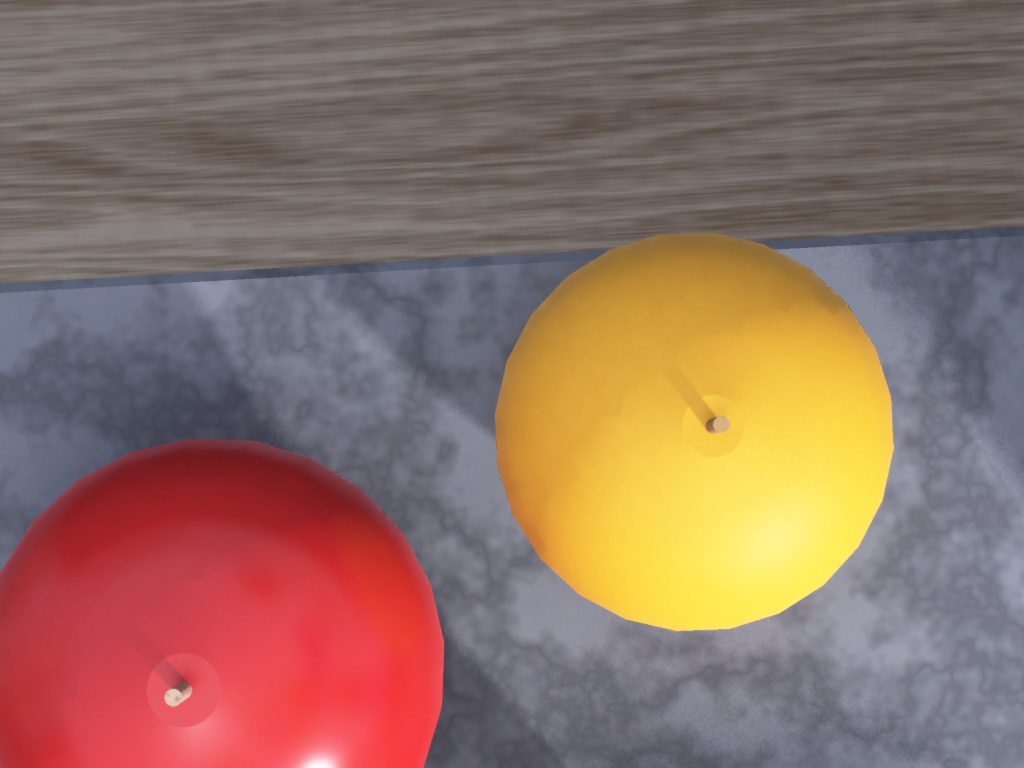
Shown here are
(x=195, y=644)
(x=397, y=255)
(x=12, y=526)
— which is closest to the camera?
(x=195, y=644)

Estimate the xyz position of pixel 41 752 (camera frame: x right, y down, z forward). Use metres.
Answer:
(-0.072, 0.056, 0.304)

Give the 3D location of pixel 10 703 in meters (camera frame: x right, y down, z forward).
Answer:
(-0.077, 0.049, 0.308)

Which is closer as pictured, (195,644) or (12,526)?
(195,644)

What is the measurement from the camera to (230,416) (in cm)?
37.1

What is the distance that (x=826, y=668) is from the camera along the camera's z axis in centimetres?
37.1

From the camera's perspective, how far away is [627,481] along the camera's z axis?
312mm

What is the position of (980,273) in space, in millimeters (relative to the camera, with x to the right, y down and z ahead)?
(88, -21, 375)

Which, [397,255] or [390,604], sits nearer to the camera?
[390,604]

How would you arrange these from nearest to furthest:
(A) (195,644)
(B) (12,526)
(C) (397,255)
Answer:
1. (A) (195,644)
2. (B) (12,526)
3. (C) (397,255)

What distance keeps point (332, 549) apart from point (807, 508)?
0.246 ft

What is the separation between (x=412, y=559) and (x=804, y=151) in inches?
27.85

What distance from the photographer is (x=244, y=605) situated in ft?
0.988

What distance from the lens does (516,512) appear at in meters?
0.333

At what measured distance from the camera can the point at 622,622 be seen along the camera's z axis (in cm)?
37.1

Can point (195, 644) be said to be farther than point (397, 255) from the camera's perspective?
No

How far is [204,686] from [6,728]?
35mm

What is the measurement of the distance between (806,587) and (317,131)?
27.75 inches

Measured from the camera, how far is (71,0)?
3.279 ft

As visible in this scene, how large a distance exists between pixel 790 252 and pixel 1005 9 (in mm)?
683

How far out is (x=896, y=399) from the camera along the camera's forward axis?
0.373m

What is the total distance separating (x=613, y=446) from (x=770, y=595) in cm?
3.7

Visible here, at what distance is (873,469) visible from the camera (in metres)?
0.323
